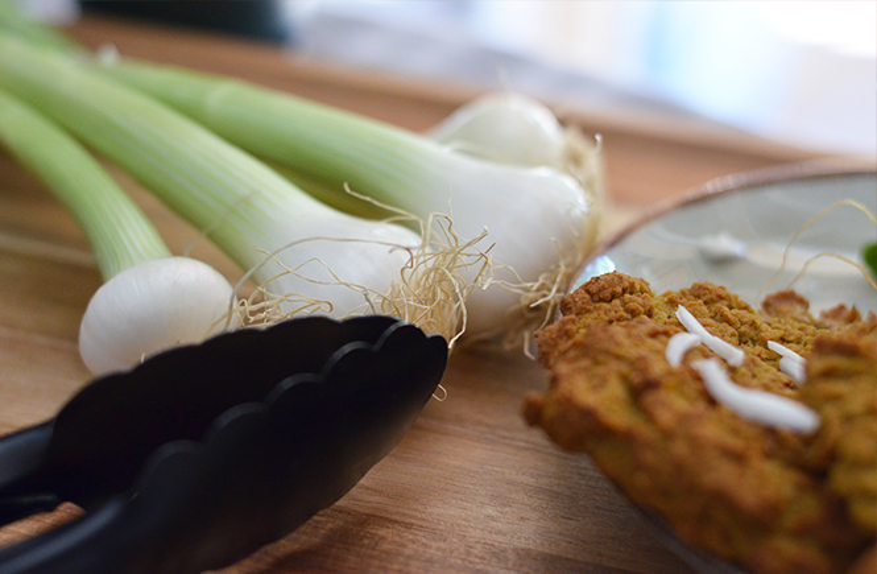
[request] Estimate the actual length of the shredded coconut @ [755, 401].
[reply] Approximately 2.3 cm.
